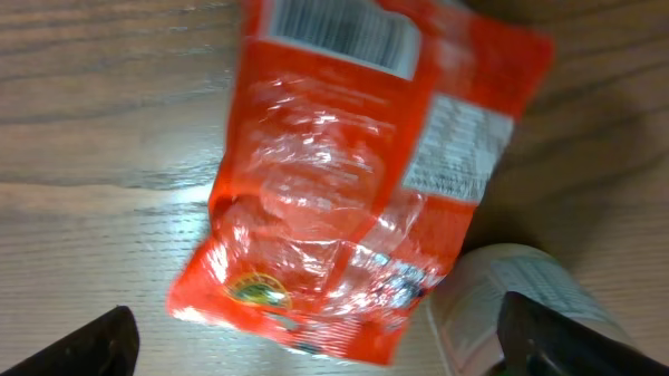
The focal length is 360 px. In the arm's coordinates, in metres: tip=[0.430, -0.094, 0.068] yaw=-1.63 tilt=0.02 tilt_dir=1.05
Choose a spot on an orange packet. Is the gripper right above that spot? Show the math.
Orange packet: at (387, 84)
Spot straight below the gripper: (311, 256)
Gap right in the picture ≈ 0.022 m
Gap up in the picture ≈ 0.058 m
Picture right, in the arm's axes = (cos(yaw), sin(yaw)) = (cos(-1.63), sin(-1.63)) = (-0.059, -0.998)
Picture up, in the arm's axes = (-sin(yaw), cos(yaw)) = (0.998, -0.059)
Move = gap right · picture right + gap up · picture up = 0.022 · (-0.059, -0.998) + 0.058 · (0.998, -0.059) = (0.057, -0.025) m
Goal = tip + move = (0.430, -0.094) + (0.057, -0.025) = (0.487, -0.119) m
Length of the move = √(0.057² + (-0.025)²) = 0.062 m
Lined up (within 0.02 m)? 0.062 ≥ 0.02, so no
